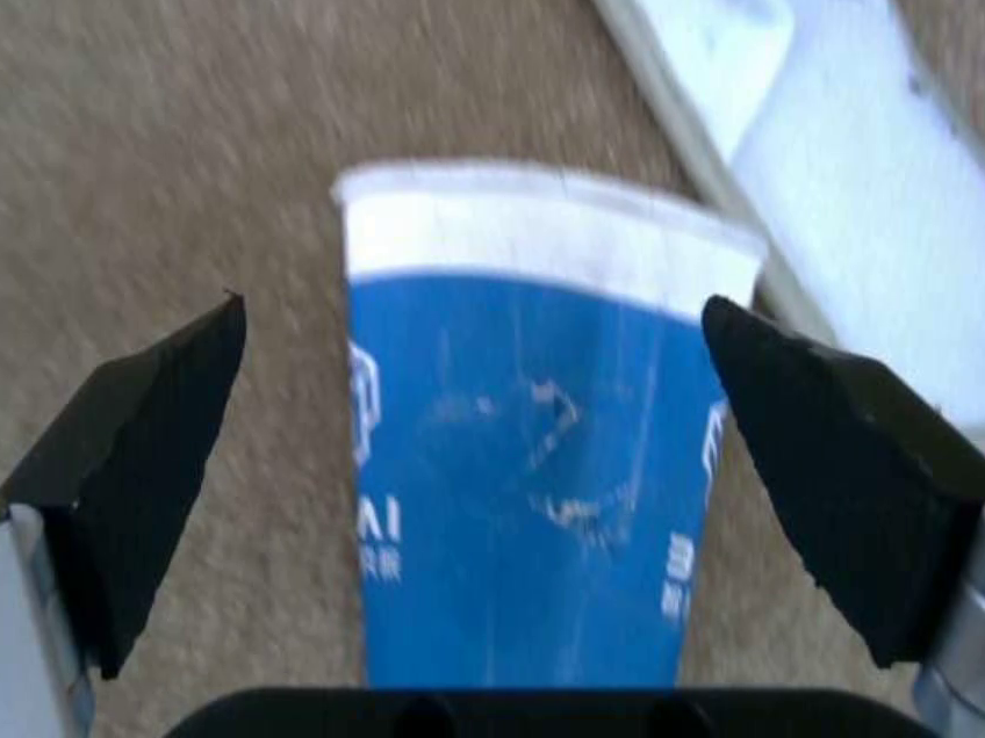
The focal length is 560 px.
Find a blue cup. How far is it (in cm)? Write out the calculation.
Position in the image: (524, 461)
Edges: (352, 424), (723, 422)
Span in the image = √((723 - 352)² + (424 - 422)²) = 371 px
Physical span ≈ 10.0 cm
Distance from the camera = focal length · physical span / span in the image = 560 · 10.0 / 371 = 15.1 cm
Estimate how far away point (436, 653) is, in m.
0.137
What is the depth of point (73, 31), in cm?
15.9
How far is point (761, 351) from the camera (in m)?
0.104
